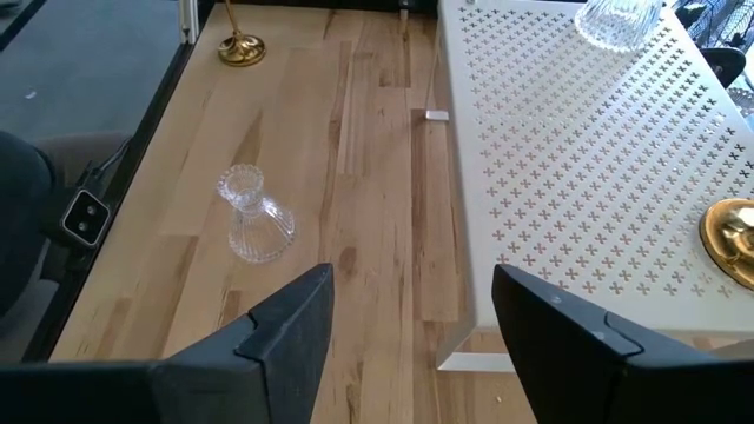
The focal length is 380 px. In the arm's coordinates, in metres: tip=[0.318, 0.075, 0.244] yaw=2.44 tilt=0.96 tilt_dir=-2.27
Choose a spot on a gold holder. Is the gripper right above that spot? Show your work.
Gold holder: at (726, 225)
Spot straight below the gripper: (396, 403)
Gap right in the picture ≈ 0.205 m
Gap up in the picture ≈ 0.080 m
Picture right, in the arm's axes = (cos(yaw), sin(yaw)) = (cos(2.44), sin(2.44)) = (-0.764, 0.645)
Picture up, in the arm's axes = (-sin(yaw), cos(yaw)) = (-0.645, -0.764)
Move = gap right × picture right + gap up × picture up = 0.205 × (-0.764, 0.645) + 0.080 × (-0.645, -0.764) = (-0.208, 0.071) m
Target = tip + move = (0.318, 0.075) + (-0.208, 0.071) = (0.110, 0.146) m
Length of the move = √((-0.208)² + 0.071²) = 0.220 m
Lined up (within 0.02 m)? 0.220 ≥ 0.02, so no
